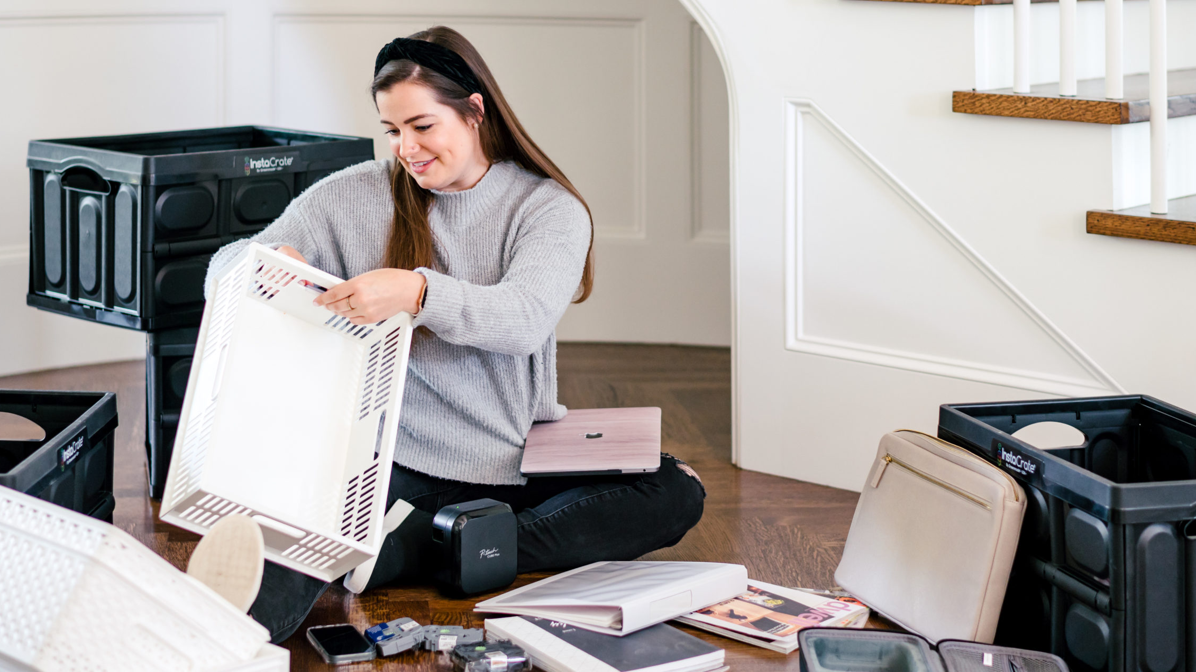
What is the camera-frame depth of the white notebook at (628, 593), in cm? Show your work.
Edge pixels: (479, 602), (723, 600)
Actual size across the line of sight ≈ 35.6 cm
Apparent size = √((723 - 479)² + (602 - 600)²) = 244 px
Focal length ≈ 1300 px
Depth = focal length × actual size / apparent size = 1300 × 35.6 / 244 = 189.7 cm
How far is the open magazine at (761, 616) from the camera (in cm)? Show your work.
Edge pixels: (676, 620), (869, 610)
Actual size across the line of sight ≈ 28.0 cm
Apparent size = √((869 - 676)² + (620 - 610)²) = 193 px
Depth = focal length × actual size / apparent size = 1300 × 28.0 / 193 = 188.6 cm
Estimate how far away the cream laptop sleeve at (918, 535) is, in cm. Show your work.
Edge pixels: (965, 449), (907, 629)
Actual size across the line of sight ≈ 25.6 cm
Apparent size = √((965 - 907)² + (629 - 449)²) = 189 px
Depth = focal length × actual size / apparent size = 1300 × 25.6 / 189 = 176.1 cm
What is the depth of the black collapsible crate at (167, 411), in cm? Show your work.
Edge pixels: (187, 327), (155, 498)
Actual size across the line of sight ≈ 34.3 cm
Apparent size = √((187 - 155)² + (498 - 327)²) = 174 px
Depth = focal length × actual size / apparent size = 1300 × 34.3 / 174 = 256.3 cm
